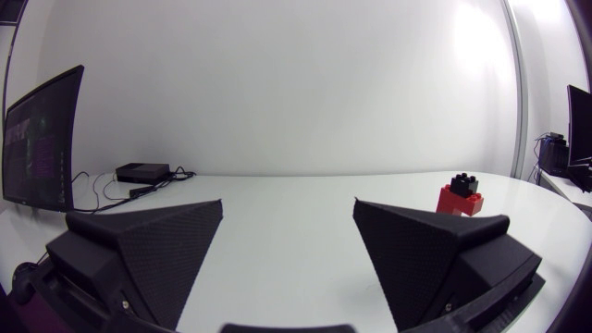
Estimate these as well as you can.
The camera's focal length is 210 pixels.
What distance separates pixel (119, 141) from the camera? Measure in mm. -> 800 mm
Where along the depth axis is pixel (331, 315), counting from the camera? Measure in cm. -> 20.5 cm
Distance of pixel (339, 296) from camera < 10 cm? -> No
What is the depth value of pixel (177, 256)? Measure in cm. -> 6.2 cm
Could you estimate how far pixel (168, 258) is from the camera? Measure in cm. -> 5.7 cm
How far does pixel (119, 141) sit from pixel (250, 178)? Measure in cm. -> 70.3 cm
